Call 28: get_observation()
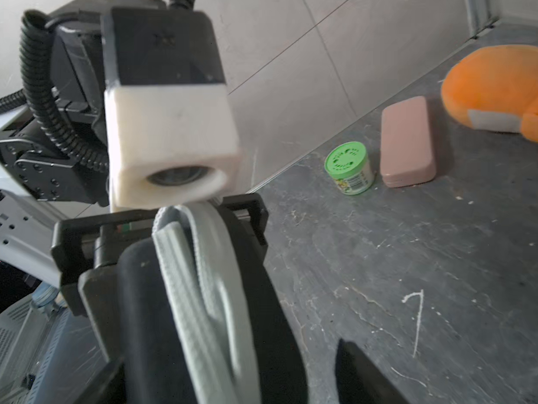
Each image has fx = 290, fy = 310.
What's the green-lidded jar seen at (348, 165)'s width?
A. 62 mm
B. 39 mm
A. 62 mm
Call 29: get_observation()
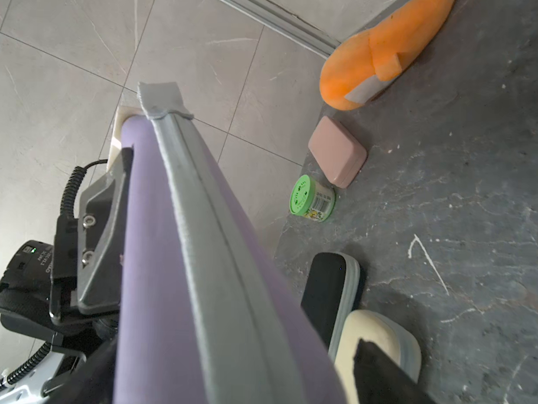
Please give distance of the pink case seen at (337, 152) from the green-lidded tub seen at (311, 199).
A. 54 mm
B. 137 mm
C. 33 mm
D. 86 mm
D. 86 mm
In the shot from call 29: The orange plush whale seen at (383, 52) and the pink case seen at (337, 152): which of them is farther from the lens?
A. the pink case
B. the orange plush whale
A. the pink case
